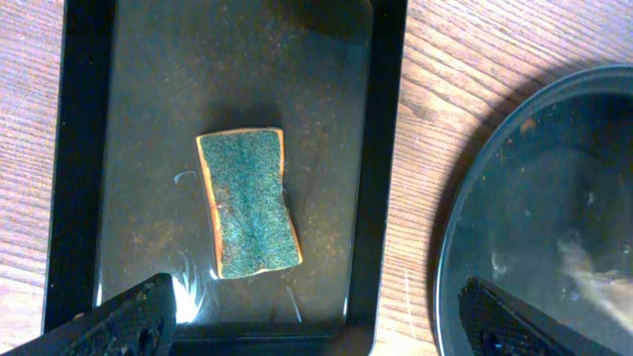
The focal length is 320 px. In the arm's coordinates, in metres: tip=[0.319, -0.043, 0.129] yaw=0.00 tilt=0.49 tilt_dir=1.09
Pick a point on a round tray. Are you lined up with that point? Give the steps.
Round tray: pixel (535, 198)
Going straight down, the gripper lands at: (275, 228)
Error right in the picture ≈ 0.226 m
Error up in the picture ≈ 0.014 m
Picture right, in the arm's axes = (cos(yaw), sin(yaw)) = (cos(0.00), sin(0.00)) = (1.000, 0.000)
Picture up, in the arm's axes = (-sin(yaw), cos(yaw)) = (0.000, 1.000)
Move = error right × picture right + error up × picture up = 0.226 × (1.000, 0.000) + 0.014 × (0.000, 1.000) = (0.226, 0.014) m
Goal = tip + move = (0.319, -0.043) + (0.226, 0.014) = (0.545, -0.029) m
Length of the move = √(0.226² + 0.014²) = 0.226 m
Lined up (within 0.02 m)? 0.226 ≥ 0.02, so no
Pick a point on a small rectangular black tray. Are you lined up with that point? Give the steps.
Small rectangular black tray: pixel (85, 148)
Going straight down, the gripper lands at: (275, 228)
Error right in the picture ≈ -0.110 m
Error up in the picture ≈ 0.048 m
Picture right, in the arm's axes = (cos(yaw), sin(yaw)) = (cos(0.00), sin(0.00)) = (1.000, 0.000)
Picture up, in the arm's axes = (-sin(yaw), cos(yaw)) = (0.000, 1.000)
Move = error right × picture right + error up × picture up = -0.110 × (1.000, 0.000) + 0.048 × (0.000, 1.000) = (-0.110, 0.048) m
Goal = tip + move = (0.319, -0.043) + (-0.110, 0.048) = (0.209, 0.005) m
Length of the move = √((-0.110)² + 0.048²) = 0.120 m
Lined up (within 0.02 m)? 0.120 ≥ 0.02, so no
